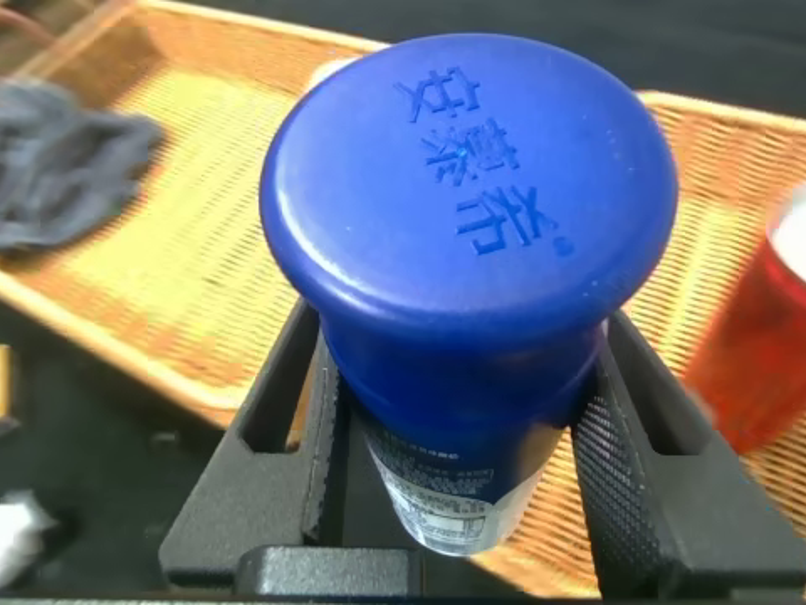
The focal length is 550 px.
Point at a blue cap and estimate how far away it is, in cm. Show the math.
Pixel: (471, 184)
Edges: (267, 157), (671, 224)
Size in pixels = √((671 − 267)² + (224 − 157)²) = 410 px
Physical size ≈ 5.1 cm
Distance from the camera = focal length × physical size / size in pixels = 550 × 5.1 / 410 = 6.8 cm
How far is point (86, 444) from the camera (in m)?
0.352
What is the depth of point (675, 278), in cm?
35.1
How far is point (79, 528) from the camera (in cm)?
32.2
